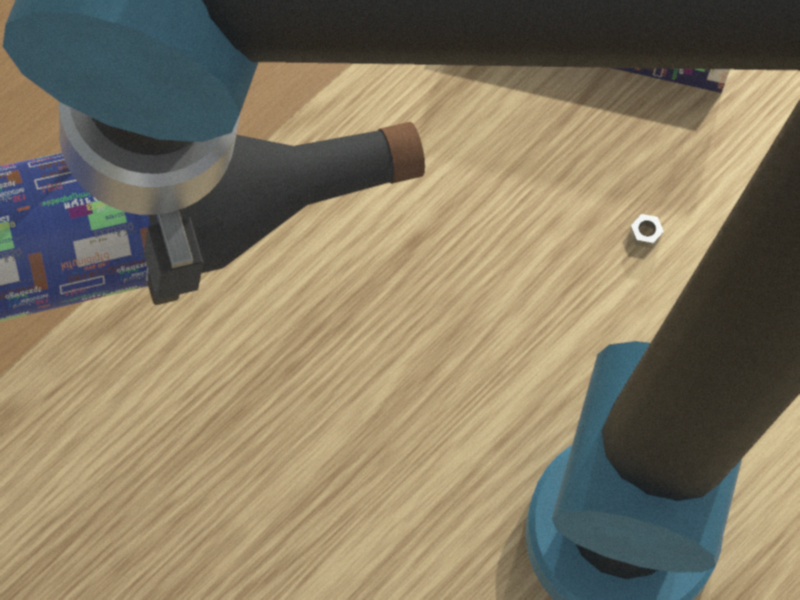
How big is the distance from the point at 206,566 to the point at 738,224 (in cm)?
59.6

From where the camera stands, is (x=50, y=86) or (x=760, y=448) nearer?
(x=50, y=86)

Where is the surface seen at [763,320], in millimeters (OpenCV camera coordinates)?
(152, 9, 859)

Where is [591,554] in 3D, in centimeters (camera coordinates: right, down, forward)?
(11.9, 15.9, 128.4)

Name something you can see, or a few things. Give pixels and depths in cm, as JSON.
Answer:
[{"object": "bottle", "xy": [246, 205], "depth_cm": 103.7}]

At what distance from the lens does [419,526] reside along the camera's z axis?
1.35 meters

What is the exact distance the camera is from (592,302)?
4.602 feet

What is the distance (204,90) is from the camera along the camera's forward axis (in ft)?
2.52

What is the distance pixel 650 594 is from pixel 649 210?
28.1 cm

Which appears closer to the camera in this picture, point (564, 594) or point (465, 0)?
point (465, 0)

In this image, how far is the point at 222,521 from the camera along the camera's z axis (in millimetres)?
1345

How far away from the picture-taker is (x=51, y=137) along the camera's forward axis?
2.42 meters

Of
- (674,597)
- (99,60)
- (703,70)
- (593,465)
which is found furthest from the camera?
(703,70)

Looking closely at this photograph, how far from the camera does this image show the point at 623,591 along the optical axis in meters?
1.30

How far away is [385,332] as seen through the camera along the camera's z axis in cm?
139.3

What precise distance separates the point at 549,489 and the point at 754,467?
0.15 meters

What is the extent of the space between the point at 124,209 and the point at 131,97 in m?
0.15

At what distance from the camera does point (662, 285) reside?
140.8cm
